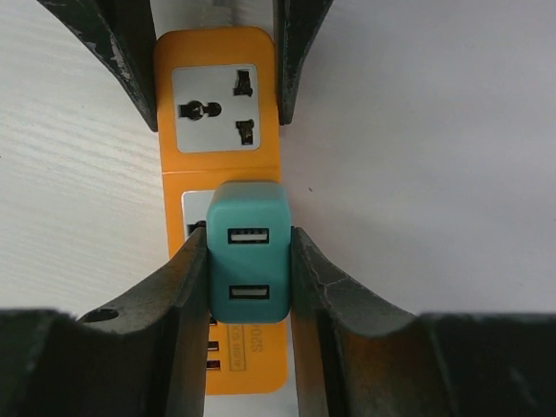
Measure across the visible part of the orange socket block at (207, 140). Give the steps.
Real size ≈ 4.7 cm
Edges: (160, 143), (278, 136)
Apparent size = √((278 − 160)² + (143 − 136)²) = 118 px
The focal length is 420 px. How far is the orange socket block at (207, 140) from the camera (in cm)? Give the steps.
Distance from the camera = focal length × real size / apparent size = 420 × 4.7 / 118 = 16.7 cm
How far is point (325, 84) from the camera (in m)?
0.195
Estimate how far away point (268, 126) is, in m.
0.165
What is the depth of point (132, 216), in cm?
21.0
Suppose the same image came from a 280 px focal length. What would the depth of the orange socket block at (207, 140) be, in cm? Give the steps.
Distance from the camera = focal length × real size / apparent size = 280 × 4.7 / 118 = 11.2 cm
